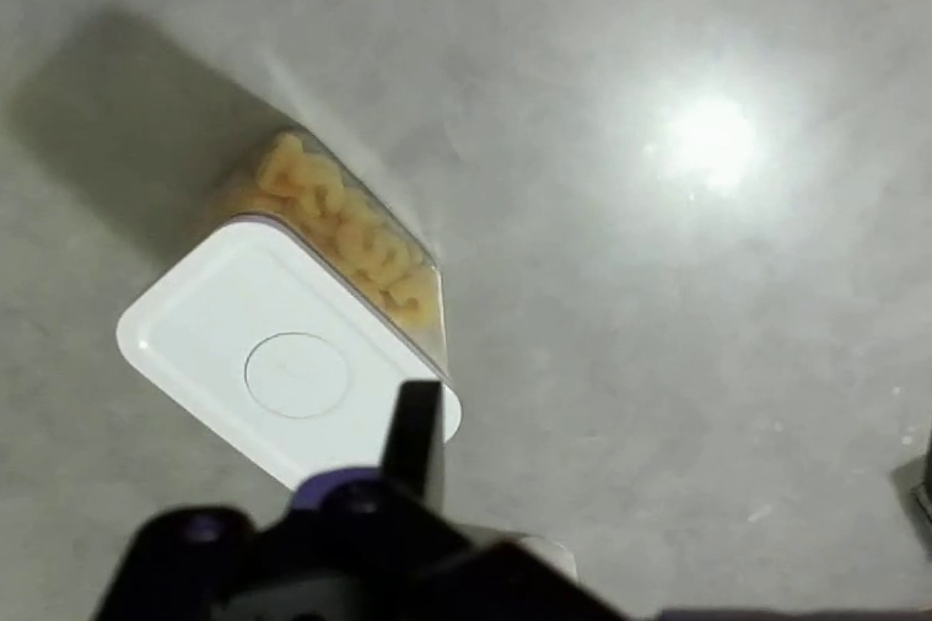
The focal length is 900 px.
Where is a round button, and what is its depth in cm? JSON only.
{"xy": [297, 371], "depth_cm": 44.8}
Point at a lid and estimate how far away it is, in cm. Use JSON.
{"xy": [248, 330], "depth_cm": 43.4}
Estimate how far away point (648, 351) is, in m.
0.662
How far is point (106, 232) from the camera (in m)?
0.577
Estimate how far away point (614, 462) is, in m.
0.713
